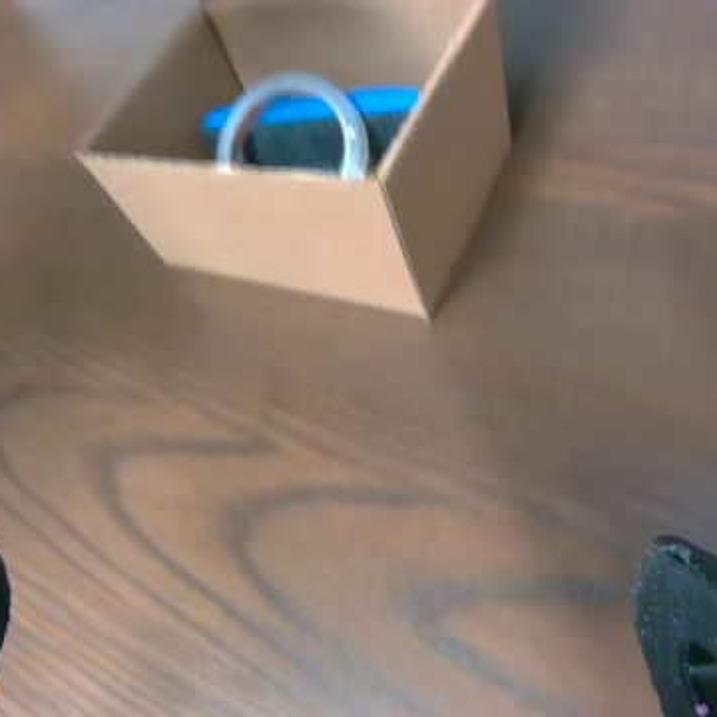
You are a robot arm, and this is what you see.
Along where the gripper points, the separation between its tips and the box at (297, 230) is 248 mm.
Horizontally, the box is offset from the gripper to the left.
